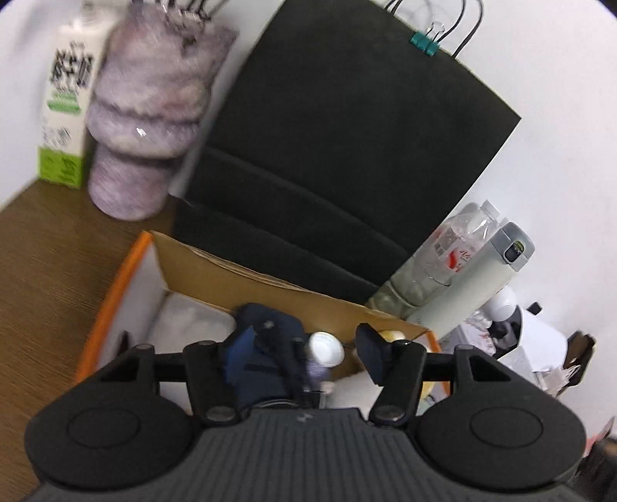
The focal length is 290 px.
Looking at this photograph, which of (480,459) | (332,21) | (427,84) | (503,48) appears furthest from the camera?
(503,48)

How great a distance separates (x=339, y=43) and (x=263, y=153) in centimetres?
12.3

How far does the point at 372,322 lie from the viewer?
1.010 ft

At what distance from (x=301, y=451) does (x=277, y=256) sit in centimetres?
28.6

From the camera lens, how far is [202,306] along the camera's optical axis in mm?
238

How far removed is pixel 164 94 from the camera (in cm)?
20.3

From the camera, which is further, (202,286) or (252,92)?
(202,286)

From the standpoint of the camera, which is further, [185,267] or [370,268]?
[370,268]

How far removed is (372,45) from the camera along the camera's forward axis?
190mm

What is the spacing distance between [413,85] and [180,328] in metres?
0.290

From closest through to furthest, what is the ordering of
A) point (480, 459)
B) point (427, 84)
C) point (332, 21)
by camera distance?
point (480, 459)
point (332, 21)
point (427, 84)

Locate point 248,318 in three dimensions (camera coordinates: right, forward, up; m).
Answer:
(-0.053, 0.256, -0.055)

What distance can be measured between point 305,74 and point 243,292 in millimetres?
205

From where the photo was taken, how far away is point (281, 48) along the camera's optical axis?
192mm

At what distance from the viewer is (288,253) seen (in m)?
0.328

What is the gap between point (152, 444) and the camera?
0.044 m

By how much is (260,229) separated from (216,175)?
76 mm

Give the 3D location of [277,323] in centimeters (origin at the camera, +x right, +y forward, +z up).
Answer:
(-2.7, 26.5, -6.0)

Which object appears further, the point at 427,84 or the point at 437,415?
the point at 427,84

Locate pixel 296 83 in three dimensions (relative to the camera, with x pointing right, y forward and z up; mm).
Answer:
(-8, 213, 149)

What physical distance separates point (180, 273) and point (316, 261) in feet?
0.507

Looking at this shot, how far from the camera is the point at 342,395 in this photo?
0.762ft

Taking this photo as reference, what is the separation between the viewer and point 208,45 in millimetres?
188
